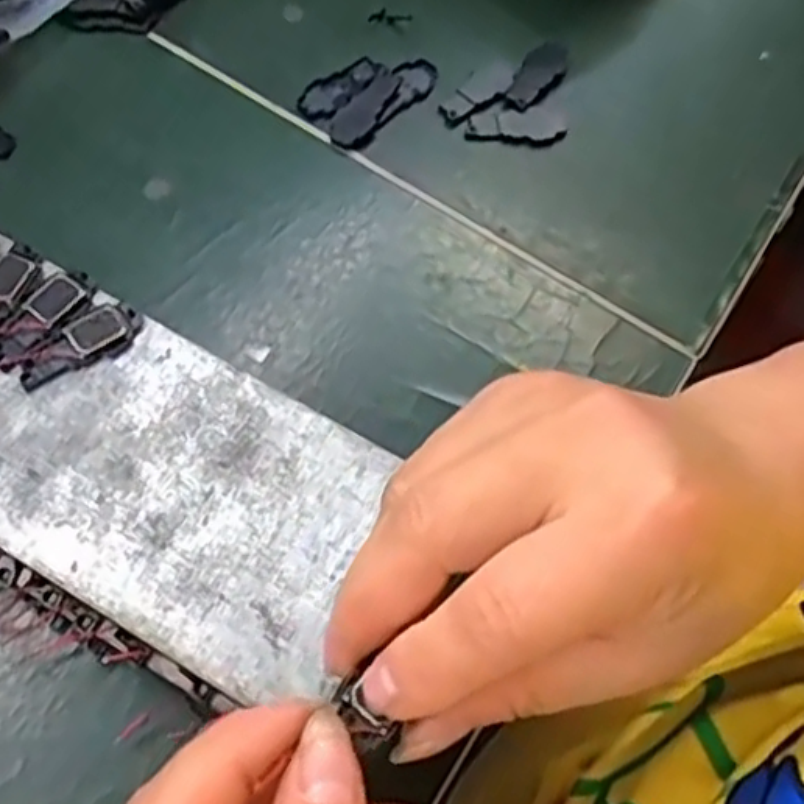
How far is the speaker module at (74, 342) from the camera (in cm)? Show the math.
Edge pixels: (20, 377), (143, 321)
Real size ≈ 4.1 cm
Size in pixels = sqrt((143 - 20)^2 + (377 - 321)^2) = 135 px
Focal length ≈ 910 px
Distance from the camera = focal length * real size / size in pixels = 910 * 4.1 / 135 = 27.6 cm
